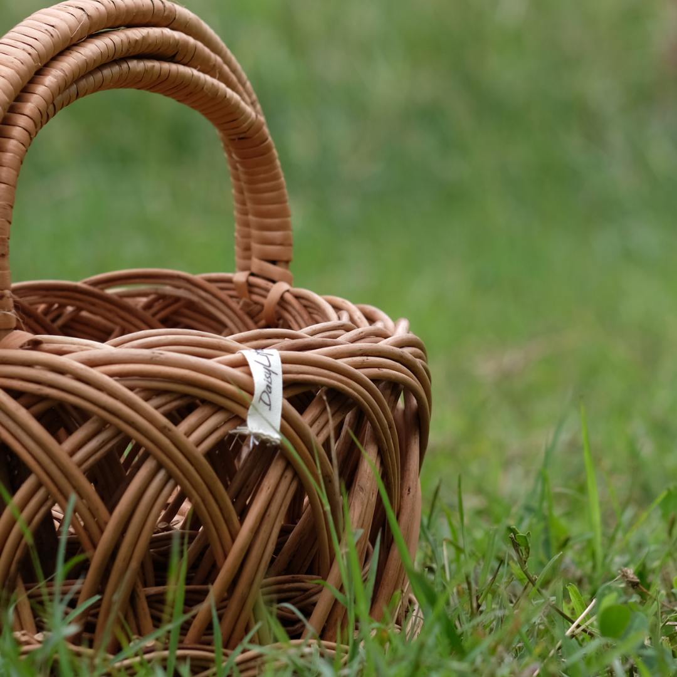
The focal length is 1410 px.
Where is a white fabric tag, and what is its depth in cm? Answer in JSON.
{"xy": [264, 395], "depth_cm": 61.3}
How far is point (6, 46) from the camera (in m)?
0.637
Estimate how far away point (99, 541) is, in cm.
59.9
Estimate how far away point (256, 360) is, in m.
0.618
